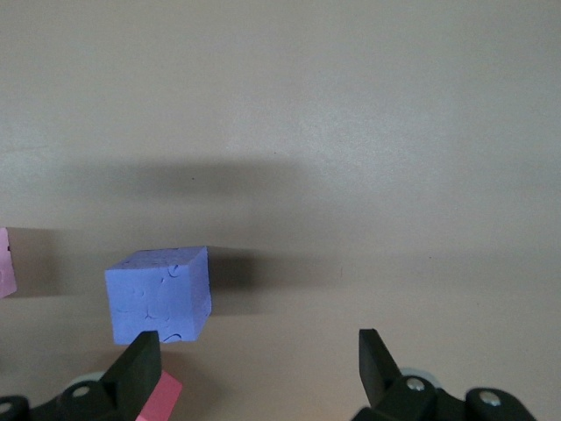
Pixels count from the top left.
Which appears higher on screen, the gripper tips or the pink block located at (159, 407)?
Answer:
The gripper tips.
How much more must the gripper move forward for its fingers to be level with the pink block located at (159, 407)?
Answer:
Approximately 10.5 cm.
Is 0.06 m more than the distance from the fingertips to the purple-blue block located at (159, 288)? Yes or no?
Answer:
No.
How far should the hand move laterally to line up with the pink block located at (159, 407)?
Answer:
9.1 cm to the left.
